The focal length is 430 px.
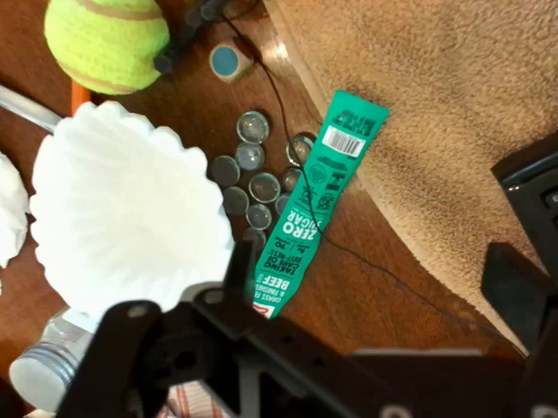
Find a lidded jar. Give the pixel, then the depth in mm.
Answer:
(42, 371), 250 mm

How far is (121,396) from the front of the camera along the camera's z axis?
0.265ft

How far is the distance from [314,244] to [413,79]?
114 millimetres

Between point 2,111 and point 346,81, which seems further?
point 2,111

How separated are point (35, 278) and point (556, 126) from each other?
16.20 inches

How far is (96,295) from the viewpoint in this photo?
0.29m

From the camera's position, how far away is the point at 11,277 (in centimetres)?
39.4

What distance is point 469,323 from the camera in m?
0.28

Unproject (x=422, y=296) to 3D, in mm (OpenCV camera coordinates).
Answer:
(96, 58, 282)

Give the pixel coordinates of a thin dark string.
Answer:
[358,256]

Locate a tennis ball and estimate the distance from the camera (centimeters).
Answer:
(106,40), 22.0 centimeters

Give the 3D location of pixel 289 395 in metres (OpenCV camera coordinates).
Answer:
(0.002, 0.037, 0.083)

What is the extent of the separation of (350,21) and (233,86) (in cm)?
8.0

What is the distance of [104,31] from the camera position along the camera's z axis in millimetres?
218

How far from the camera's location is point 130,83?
0.24m

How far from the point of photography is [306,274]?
0.993 ft

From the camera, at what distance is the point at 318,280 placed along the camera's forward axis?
11.90 inches

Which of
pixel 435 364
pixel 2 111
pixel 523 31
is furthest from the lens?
pixel 2 111

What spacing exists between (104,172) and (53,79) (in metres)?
0.08

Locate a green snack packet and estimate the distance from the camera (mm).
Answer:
(318, 191), 249 mm

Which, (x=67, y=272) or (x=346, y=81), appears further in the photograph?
(x=67, y=272)
